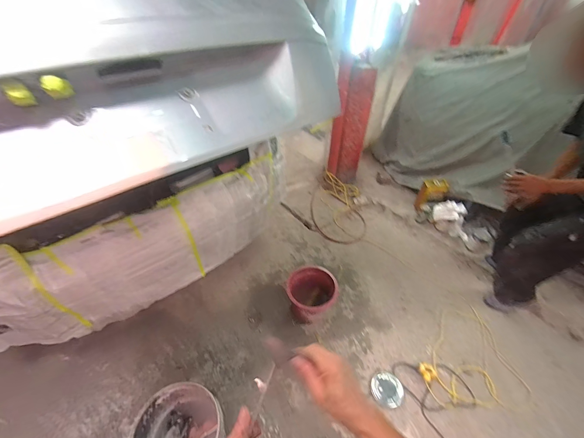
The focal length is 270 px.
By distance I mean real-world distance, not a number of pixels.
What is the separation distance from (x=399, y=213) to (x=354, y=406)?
192.3cm

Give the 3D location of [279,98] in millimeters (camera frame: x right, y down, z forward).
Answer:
(-32, -313, 701)

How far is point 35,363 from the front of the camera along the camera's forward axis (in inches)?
49.62

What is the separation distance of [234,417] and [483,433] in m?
1.11

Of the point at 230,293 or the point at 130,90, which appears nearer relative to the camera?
the point at 130,90

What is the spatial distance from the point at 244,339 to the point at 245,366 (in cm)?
14.8

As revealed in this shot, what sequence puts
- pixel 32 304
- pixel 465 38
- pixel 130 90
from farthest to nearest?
1. pixel 465 38
2. pixel 32 304
3. pixel 130 90

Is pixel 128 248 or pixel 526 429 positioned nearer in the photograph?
pixel 128 248

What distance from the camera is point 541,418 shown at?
1.29 metres

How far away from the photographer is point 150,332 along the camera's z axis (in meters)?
1.40

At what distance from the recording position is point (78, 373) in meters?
1.26

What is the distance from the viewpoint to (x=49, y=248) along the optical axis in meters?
0.99

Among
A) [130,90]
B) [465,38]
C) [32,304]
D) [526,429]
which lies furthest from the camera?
[465,38]

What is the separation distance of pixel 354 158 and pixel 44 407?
225.5 cm

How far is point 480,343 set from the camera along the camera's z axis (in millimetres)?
1475

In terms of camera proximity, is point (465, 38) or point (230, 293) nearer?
point (230, 293)

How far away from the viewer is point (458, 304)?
5.297ft

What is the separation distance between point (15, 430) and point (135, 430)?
652 millimetres

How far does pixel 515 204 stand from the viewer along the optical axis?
1523mm

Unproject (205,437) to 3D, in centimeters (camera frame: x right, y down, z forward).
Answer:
(-33.5, 85.0, 104.8)

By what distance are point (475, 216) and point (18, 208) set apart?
2.40 metres

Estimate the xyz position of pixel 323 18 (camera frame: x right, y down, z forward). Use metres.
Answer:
(0.195, -1.248, 1.680)

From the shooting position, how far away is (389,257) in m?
1.88
